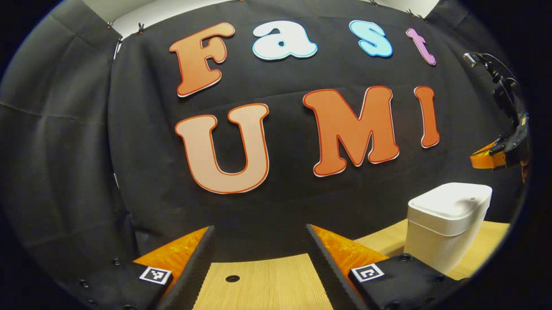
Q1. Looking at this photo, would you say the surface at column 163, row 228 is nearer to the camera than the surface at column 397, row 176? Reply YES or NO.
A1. YES.

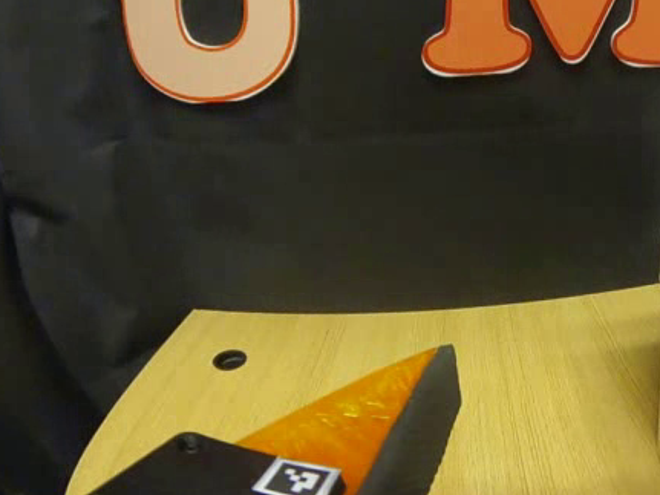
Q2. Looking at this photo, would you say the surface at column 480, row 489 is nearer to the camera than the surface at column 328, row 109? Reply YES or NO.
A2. YES.

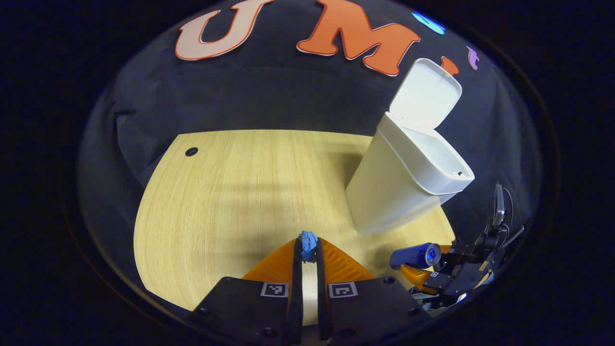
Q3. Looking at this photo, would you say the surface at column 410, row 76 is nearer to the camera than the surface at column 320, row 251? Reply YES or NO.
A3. NO.

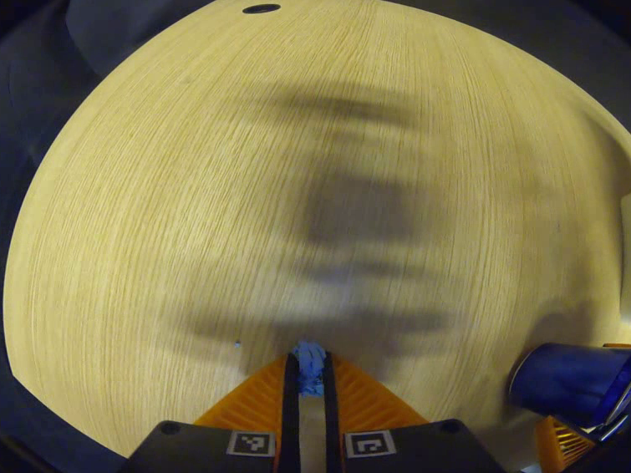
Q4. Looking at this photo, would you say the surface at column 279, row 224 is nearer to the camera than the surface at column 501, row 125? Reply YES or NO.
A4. YES.

